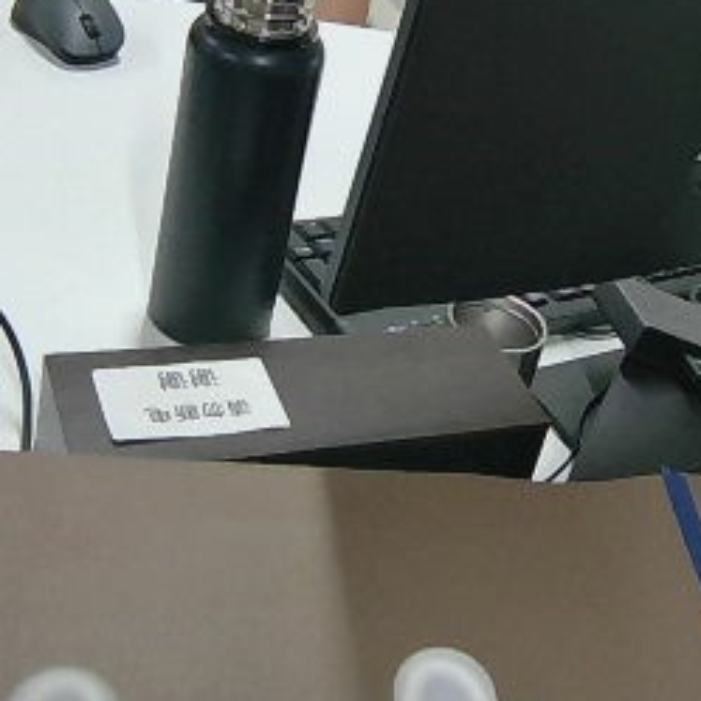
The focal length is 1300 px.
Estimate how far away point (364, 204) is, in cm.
52.5
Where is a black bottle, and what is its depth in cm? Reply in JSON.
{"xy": [254, 66], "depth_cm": 64.2}
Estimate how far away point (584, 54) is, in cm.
52.8
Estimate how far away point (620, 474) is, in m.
0.661
